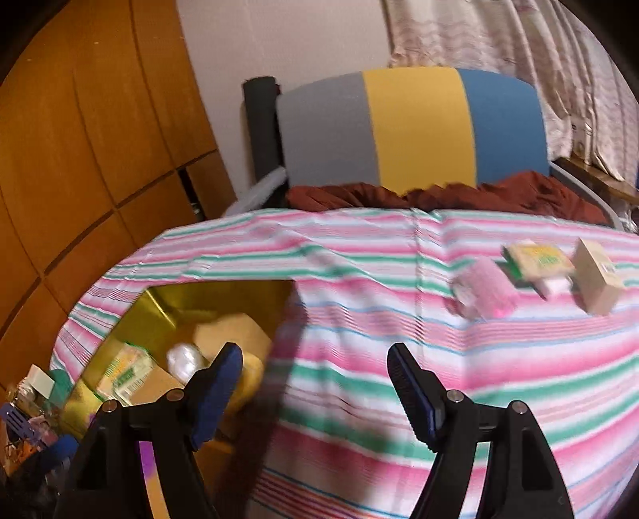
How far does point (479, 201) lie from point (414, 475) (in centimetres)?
43.3

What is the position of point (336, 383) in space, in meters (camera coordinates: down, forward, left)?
(0.088, 0.192, -0.019)

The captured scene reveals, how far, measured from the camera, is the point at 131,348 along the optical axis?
263 mm

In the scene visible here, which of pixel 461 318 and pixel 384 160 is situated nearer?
pixel 461 318

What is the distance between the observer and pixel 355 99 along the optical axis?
2.360 ft

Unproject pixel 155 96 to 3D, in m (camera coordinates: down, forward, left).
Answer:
(-0.837, 0.713, 0.725)

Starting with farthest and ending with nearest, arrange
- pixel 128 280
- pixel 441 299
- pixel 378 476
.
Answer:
pixel 128 280 > pixel 441 299 > pixel 378 476

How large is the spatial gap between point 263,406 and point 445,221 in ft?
1.213

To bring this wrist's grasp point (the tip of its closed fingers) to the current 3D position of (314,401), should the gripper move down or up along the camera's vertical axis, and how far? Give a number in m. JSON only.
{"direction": "down", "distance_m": 0.066}

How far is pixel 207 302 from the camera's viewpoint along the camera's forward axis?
30.6 centimetres

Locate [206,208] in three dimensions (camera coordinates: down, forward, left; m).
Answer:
(-0.368, 1.172, 0.564)

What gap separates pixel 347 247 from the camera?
34.3 centimetres

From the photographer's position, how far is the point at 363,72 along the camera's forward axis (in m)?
0.670

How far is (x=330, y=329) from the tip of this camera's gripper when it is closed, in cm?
11.4

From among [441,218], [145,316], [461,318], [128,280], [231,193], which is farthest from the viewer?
[231,193]

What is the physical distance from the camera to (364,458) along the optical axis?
13.7 cm

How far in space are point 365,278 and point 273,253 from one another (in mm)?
169

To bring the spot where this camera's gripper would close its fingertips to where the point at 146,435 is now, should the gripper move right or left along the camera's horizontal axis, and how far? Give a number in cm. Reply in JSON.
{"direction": "left", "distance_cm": 5.7}

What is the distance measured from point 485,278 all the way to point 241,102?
4.449ft

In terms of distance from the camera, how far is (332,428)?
6.36 inches

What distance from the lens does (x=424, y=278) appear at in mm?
262

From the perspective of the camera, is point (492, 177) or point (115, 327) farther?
point (492, 177)

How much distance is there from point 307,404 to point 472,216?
38.0 centimetres

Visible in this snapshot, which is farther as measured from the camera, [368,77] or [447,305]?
[368,77]

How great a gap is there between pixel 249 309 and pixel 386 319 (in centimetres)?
16.1

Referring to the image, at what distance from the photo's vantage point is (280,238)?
40.1 centimetres

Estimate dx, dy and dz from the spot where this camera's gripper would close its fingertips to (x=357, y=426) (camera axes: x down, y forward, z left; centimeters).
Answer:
(7.5, 3.0, -3.2)
